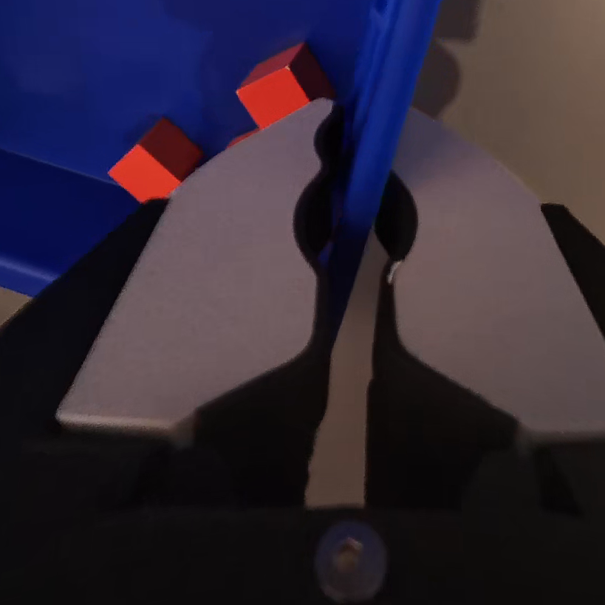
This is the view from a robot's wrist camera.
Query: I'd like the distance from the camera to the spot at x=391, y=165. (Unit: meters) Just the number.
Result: 0.098
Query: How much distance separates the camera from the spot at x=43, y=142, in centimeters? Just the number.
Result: 22.9
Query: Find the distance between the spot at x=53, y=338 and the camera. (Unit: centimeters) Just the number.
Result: 7.8
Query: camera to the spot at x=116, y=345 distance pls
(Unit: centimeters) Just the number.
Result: 7.7
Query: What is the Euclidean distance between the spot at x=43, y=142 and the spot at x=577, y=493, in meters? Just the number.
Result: 0.224
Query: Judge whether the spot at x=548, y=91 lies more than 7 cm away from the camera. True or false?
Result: True.
